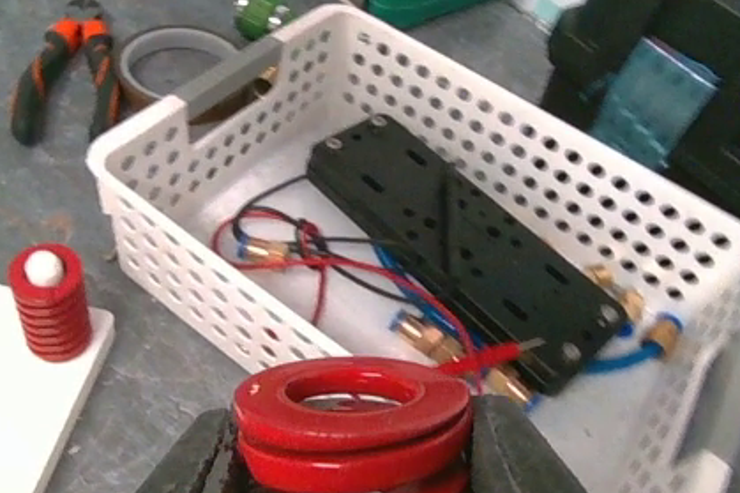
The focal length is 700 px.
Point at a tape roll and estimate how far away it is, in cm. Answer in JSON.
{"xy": [166, 64], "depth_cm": 50.1}
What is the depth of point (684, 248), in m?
0.39
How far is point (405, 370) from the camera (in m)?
0.10
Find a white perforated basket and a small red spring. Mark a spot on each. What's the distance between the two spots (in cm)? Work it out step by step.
White perforated basket: at (198, 258), depth ≈ 30.3 cm
Small red spring: at (48, 303), depth ≈ 28.9 cm
Offset across the image ≈ 6.2 cm
Depth offset = 30.3 - 28.9 = 1.4 cm
Straight-line distance = sqrt(offset across the image^2 + depth offset^2) = sqrt(6.2^2 + 1.4^2) = 6.4 cm
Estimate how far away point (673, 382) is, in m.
0.36
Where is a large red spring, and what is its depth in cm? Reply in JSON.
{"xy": [352, 488], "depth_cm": 7.3}
